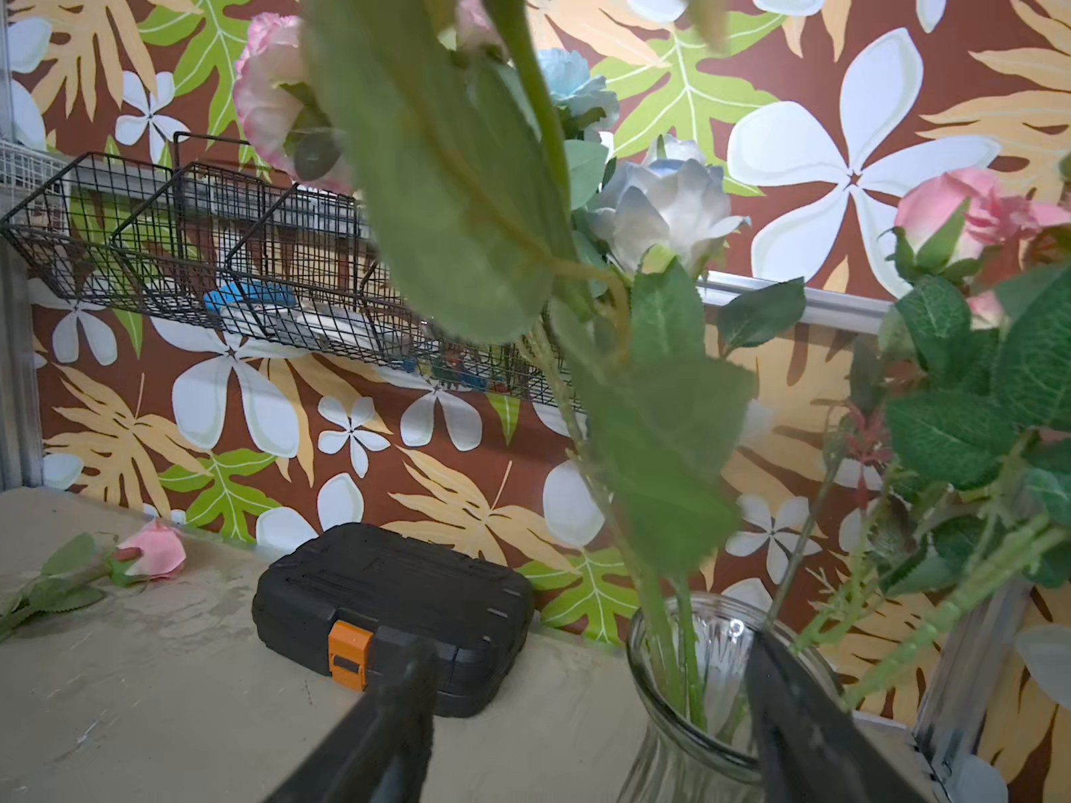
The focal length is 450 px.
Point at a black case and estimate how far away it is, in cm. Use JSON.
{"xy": [398, 587], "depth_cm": 43.6}
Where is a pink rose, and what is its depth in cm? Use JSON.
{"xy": [960, 188], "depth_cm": 24.0}
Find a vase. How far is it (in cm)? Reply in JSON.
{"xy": [697, 765], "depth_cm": 18.4}
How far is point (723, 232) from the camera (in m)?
0.202
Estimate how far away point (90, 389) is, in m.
0.605
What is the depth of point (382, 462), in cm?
55.4
